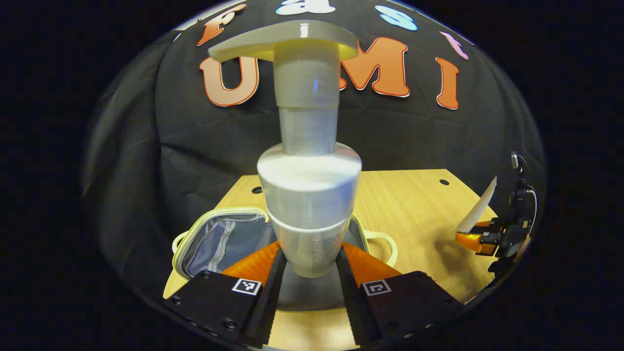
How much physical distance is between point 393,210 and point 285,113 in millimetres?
525

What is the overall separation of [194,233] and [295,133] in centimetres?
45.0

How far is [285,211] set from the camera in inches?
2.85

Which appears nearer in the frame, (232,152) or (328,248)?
(328,248)

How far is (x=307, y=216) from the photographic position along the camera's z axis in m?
0.071

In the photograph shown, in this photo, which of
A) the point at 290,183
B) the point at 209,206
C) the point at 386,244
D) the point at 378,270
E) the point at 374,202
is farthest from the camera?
the point at 209,206

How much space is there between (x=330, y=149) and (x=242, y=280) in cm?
10.0

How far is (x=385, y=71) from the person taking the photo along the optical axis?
1.222 ft

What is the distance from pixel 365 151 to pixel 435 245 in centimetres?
49.3

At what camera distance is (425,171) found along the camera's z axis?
0.671 metres

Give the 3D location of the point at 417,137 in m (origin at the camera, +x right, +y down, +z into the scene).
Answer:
(0.469, -0.211, 0.555)

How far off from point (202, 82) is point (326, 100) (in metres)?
0.678

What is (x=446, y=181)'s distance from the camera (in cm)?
57.7

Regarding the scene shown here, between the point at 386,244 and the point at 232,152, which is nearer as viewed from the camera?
the point at 386,244

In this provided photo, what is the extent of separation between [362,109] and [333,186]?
1.847 feet

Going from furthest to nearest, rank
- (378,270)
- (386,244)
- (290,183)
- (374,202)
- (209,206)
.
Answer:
1. (209,206)
2. (374,202)
3. (386,244)
4. (378,270)
5. (290,183)

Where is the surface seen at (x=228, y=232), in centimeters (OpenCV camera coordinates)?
(-23.2, 16.9, 36.9)

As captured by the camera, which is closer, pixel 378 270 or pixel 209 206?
pixel 378 270

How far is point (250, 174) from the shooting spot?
27.72 inches

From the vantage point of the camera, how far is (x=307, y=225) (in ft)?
0.247

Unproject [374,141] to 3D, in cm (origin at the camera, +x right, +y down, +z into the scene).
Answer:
(25.8, -17.7, 58.8)

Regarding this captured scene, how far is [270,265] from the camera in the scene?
100 mm

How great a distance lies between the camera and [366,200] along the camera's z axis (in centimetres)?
53.5
